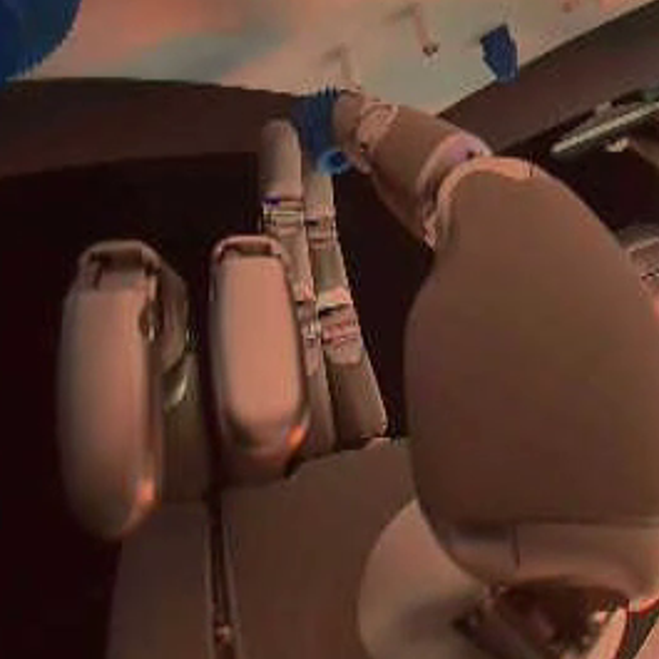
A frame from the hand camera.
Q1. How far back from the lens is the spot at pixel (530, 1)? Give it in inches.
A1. 4.8

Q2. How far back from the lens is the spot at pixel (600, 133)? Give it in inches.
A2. 41.3

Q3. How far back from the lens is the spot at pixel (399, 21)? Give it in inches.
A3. 5.0

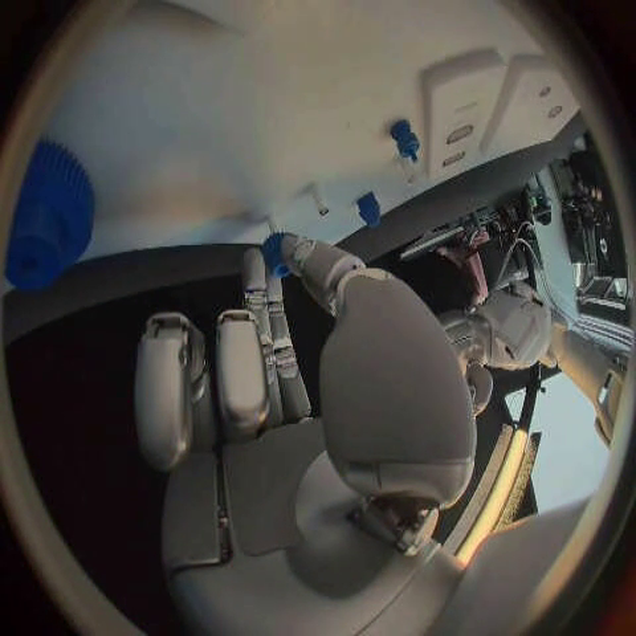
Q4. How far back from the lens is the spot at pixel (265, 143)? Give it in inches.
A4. 2.7

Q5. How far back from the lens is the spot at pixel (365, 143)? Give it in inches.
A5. 3.5

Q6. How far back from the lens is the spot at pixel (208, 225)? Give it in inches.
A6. 4.2

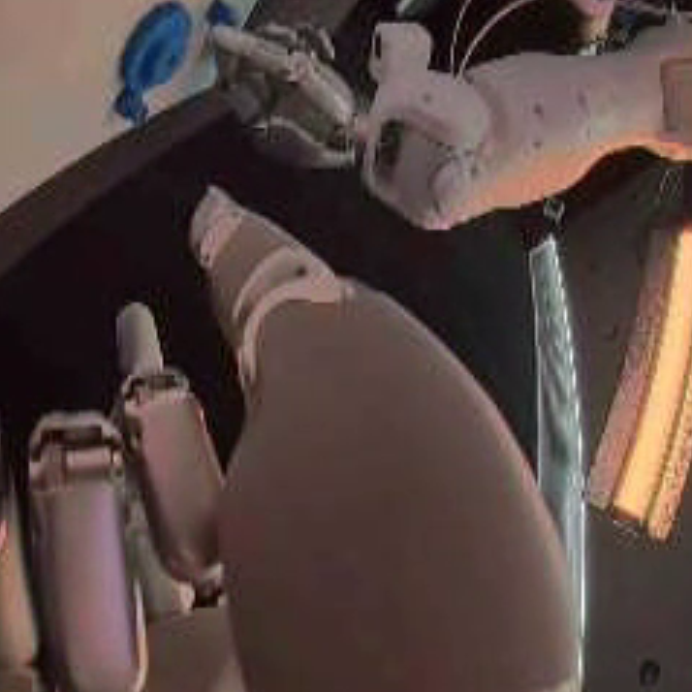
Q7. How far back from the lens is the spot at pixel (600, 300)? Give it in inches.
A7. 84.5

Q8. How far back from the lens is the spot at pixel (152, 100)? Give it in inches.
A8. 11.4

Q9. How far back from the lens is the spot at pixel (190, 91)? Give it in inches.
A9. 13.8

